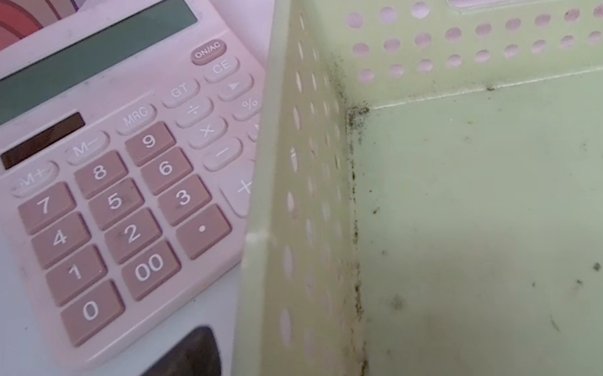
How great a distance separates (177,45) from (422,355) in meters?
0.184

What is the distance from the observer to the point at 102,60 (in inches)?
9.87

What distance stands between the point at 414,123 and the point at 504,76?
5.3cm

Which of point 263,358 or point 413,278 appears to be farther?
point 413,278

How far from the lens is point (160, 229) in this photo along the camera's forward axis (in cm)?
21.0

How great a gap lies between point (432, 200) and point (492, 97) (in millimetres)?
64

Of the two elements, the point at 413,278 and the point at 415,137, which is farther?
the point at 415,137

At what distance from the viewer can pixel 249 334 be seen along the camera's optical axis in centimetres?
10.4

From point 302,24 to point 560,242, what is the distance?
0.433ft

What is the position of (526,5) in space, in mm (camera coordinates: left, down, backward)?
(-100, -76, -174)

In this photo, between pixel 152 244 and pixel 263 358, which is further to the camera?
pixel 152 244

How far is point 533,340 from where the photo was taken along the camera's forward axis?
0.155 m

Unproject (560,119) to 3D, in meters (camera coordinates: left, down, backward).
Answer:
(-0.125, -0.029, -0.191)

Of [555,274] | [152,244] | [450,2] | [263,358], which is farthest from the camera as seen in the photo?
[152,244]

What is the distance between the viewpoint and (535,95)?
0.203 m

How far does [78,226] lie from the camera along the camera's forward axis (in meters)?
0.219

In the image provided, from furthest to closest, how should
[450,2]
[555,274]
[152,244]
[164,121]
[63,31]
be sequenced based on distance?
[63,31] → [164,121] → [152,244] → [450,2] → [555,274]

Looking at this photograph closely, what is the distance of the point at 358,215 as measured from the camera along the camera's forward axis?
199 mm

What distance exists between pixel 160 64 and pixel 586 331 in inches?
8.83

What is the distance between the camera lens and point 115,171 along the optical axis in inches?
8.87

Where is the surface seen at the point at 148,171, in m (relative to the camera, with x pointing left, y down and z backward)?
(0.062, -0.009, -0.222)

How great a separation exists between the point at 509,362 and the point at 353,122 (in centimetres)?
12.2

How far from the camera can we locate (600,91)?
192mm
